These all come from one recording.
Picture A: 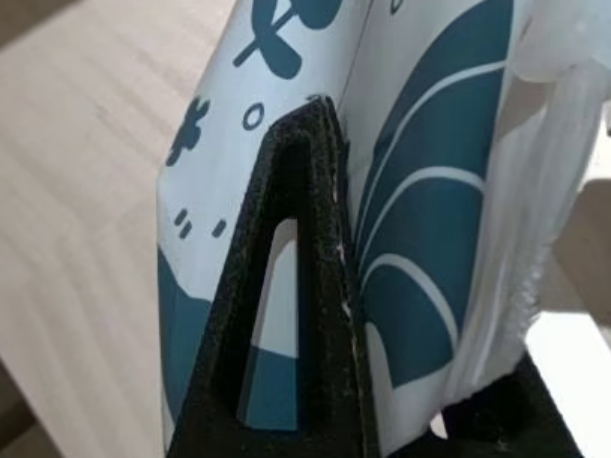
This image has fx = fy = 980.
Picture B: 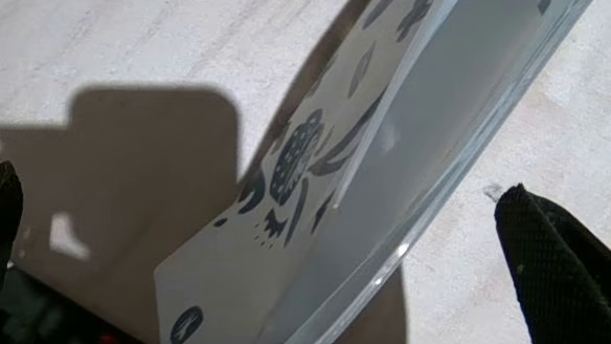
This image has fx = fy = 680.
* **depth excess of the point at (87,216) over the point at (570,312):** 9.0 centimetres
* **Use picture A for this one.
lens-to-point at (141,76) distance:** 30.0 centimetres
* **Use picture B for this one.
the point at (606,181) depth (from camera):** 21.8 centimetres
